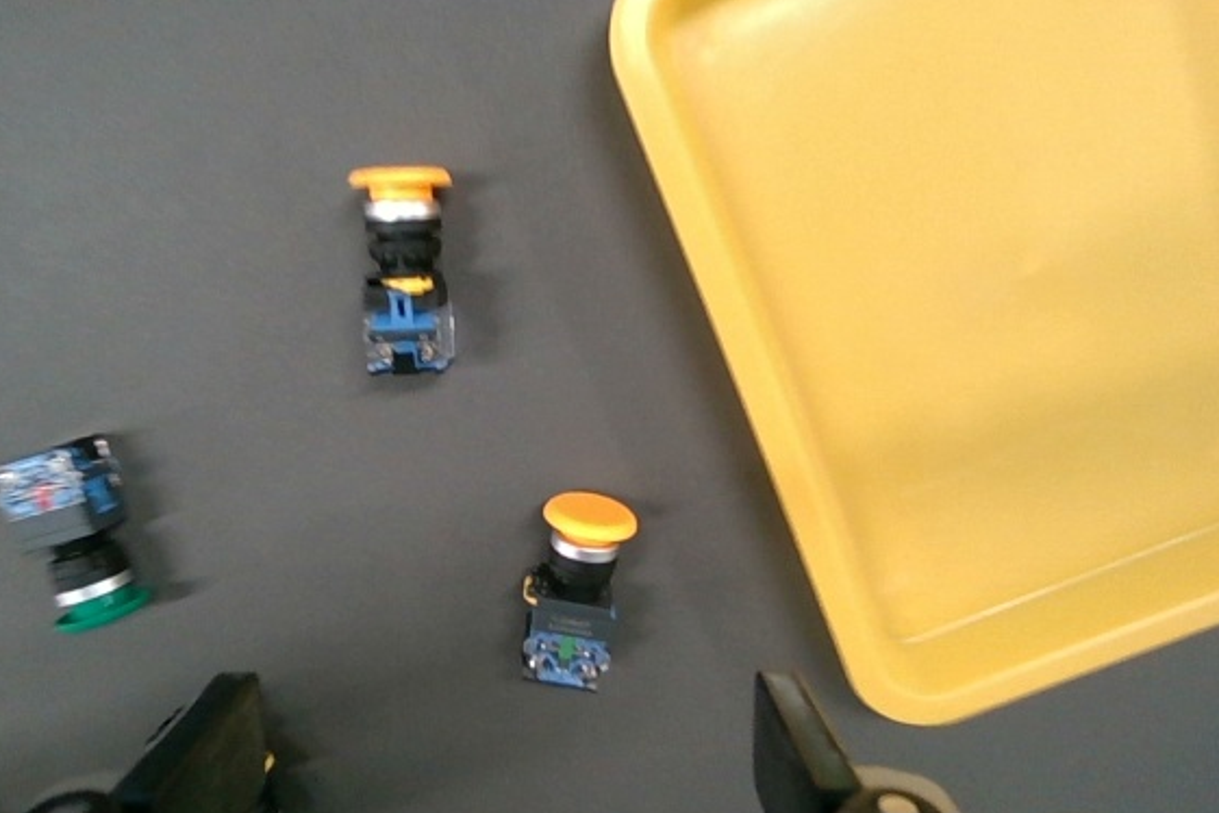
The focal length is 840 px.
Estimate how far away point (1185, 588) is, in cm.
35.0
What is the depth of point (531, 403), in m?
0.361
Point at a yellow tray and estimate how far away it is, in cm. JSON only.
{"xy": [935, 107], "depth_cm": 33.0}
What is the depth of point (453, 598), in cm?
38.1
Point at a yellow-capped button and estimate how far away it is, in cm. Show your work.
Pixel: (592, 520)
Edge pixels: (546, 519), (637, 519)
Apparent size = 637 − 546 = 91 px
Real size ≈ 3.9 cm
Distance = focal length × real size / apparent size = 840 × 3.9 / 91 = 36.0 cm
